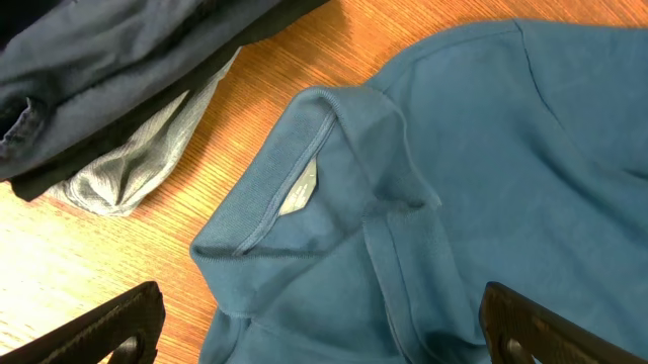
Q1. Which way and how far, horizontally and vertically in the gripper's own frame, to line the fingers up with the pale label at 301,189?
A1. 0.7 inches to the left, then 1.7 inches down

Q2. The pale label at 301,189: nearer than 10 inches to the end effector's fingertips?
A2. yes

